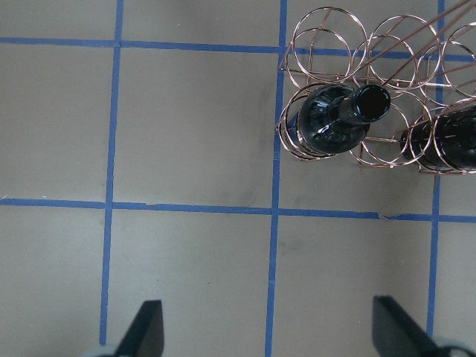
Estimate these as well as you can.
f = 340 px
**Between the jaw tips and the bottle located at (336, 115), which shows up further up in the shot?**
The bottle located at (336, 115).

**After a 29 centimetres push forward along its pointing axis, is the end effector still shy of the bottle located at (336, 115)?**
No.

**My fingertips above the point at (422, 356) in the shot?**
Yes.

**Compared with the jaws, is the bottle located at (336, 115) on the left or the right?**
right

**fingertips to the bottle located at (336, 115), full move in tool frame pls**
Right by 7.4 centimetres, up by 10.1 centimetres, forward by 15.6 centimetres.

